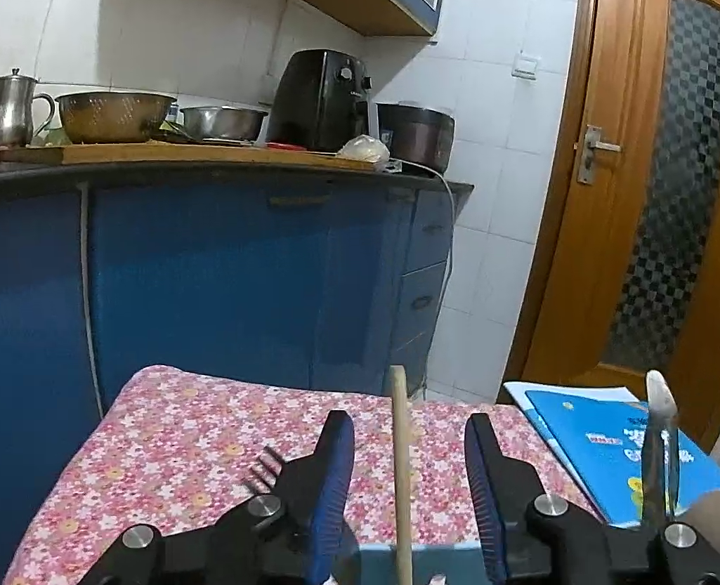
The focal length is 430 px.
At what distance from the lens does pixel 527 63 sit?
48.66 inches

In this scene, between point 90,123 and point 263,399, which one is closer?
point 263,399

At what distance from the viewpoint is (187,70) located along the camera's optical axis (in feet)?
3.065

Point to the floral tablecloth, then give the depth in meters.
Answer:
(184, 465), 0.280 meters

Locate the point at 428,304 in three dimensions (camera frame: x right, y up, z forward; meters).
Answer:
(0.226, -0.039, 1.423)

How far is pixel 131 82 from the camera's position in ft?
2.667

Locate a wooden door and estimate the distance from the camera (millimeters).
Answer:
(669,213), 1057 millimeters

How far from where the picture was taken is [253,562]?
2.41 inches

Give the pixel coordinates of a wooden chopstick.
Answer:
(401, 522)

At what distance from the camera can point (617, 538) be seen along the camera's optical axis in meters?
0.062

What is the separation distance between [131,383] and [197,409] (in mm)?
82

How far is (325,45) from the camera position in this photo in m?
1.336

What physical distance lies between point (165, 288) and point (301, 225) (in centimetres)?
28.2

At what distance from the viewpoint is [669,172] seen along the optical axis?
1.029 metres

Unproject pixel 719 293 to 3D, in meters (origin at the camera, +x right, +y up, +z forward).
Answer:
(1.133, 0.015, 1.022)

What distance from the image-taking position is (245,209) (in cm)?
60.0

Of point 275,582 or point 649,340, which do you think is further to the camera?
point 649,340

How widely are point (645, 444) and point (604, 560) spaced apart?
0.103 metres

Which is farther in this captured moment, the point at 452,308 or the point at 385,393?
the point at 452,308

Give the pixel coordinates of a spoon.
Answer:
[715,524]

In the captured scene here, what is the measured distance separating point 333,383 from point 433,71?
1136mm

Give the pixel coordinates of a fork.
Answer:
(262,468)
